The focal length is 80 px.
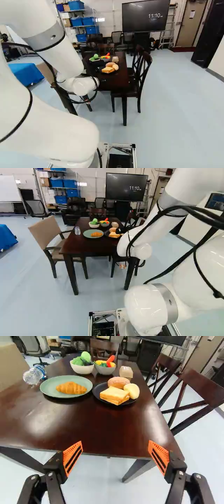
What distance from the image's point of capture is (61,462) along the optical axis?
0.114 m

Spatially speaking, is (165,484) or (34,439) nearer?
(34,439)

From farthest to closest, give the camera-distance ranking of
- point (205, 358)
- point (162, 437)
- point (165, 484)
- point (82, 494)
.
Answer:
point (205, 358)
point (165, 484)
point (82, 494)
point (162, 437)

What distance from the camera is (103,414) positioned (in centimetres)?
35.2

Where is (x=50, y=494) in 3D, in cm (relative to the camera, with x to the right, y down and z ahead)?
(-6.6, 7.2, 8.3)

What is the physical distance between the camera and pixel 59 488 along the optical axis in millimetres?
89

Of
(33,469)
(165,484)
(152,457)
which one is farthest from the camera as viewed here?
(165,484)

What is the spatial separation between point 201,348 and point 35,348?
5.644 m

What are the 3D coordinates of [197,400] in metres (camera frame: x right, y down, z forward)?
(2.204, -0.640, 2.199)

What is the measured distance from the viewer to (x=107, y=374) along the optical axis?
2.083ft

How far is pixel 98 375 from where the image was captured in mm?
633

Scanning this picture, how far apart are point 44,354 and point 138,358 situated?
9.083 ft

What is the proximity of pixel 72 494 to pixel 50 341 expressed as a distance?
429.9 centimetres

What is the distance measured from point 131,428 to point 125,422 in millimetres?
36

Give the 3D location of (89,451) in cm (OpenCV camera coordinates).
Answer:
(-7.6, 8.1, 24.0)

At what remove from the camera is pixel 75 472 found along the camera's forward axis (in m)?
0.779

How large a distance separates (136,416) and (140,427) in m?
0.062

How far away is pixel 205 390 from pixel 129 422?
0.434 meters

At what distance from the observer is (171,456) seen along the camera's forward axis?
0.121m

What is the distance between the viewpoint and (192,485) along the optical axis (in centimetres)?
9.6

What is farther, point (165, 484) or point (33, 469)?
point (165, 484)

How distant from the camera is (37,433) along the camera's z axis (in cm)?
25.8

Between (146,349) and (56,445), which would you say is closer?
(56,445)
